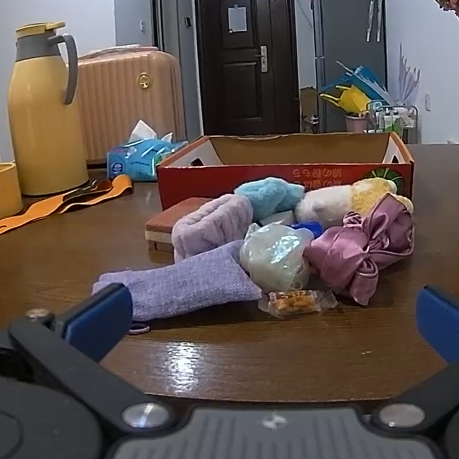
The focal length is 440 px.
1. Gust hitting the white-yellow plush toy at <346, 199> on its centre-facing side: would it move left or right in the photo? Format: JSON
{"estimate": "right"}
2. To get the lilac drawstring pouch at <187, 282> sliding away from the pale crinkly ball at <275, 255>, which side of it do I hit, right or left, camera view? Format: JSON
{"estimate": "right"}
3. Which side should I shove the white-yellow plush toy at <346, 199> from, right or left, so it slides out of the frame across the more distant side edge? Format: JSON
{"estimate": "right"}
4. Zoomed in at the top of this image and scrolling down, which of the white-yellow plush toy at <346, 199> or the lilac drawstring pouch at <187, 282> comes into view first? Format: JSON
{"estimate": "the white-yellow plush toy"}
